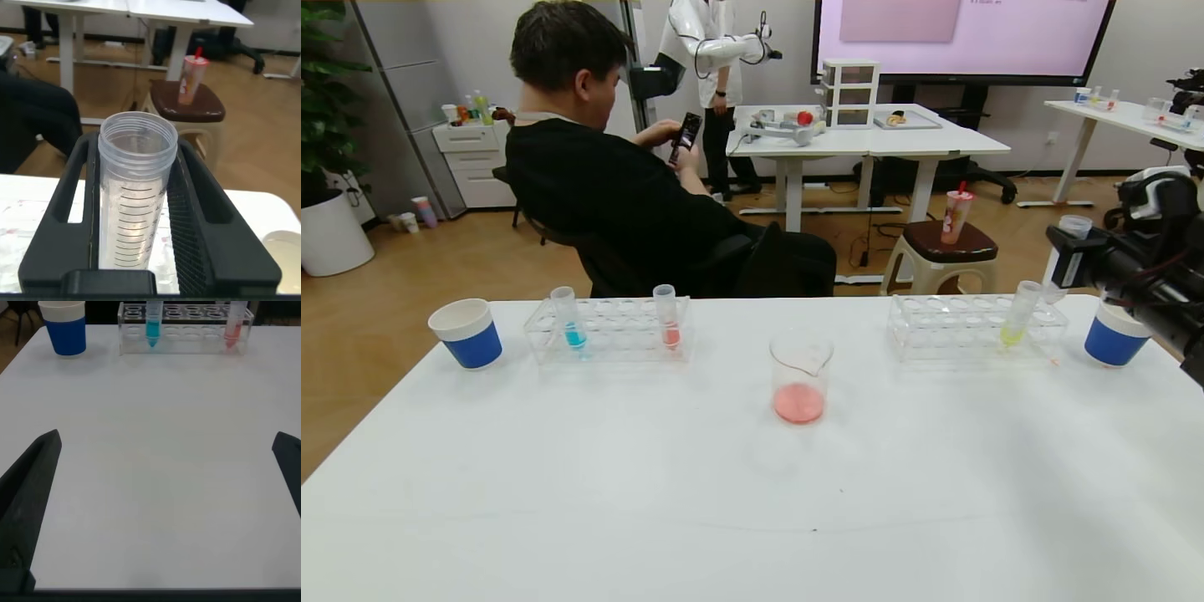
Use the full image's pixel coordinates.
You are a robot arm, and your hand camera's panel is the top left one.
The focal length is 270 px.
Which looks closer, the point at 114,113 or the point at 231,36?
the point at 114,113

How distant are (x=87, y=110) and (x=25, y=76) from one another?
2.242 ft

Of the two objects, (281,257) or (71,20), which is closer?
(281,257)

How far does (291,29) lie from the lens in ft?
10.315

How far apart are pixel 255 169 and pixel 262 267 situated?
5.428 ft

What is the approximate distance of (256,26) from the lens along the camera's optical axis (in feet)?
10.034

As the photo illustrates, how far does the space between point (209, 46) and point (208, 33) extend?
0.723 ft

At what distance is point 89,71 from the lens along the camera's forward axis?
2.291 metres

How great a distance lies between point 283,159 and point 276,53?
6.617 ft

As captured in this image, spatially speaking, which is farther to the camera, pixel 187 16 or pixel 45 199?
pixel 187 16

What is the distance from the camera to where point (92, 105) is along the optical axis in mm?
1881

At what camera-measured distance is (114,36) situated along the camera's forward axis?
2.996m

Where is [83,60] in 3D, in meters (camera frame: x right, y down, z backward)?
(-0.608, -0.809, -2.389)

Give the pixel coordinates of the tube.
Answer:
(133, 208)

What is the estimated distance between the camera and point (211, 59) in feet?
9.460

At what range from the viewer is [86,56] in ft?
8.295

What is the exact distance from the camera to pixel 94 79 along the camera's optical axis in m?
2.185

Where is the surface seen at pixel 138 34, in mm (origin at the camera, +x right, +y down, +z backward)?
(-142, -1280, -3020)
